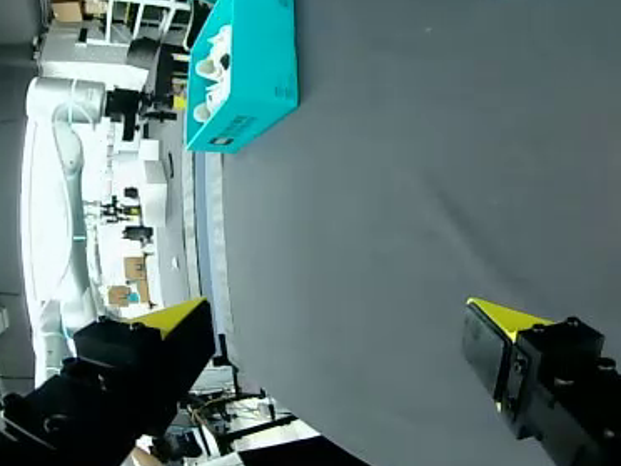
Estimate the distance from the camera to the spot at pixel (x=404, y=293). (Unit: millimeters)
434
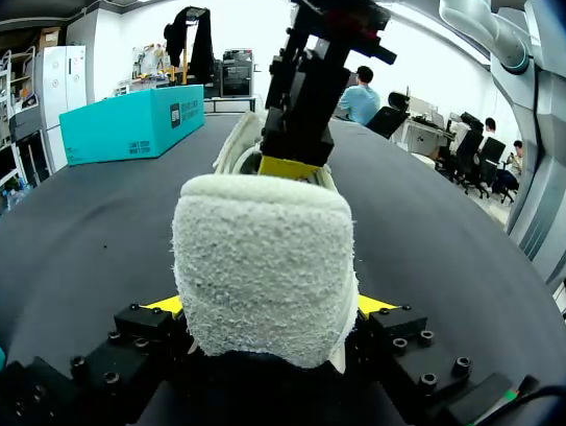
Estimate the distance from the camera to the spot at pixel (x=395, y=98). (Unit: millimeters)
1592
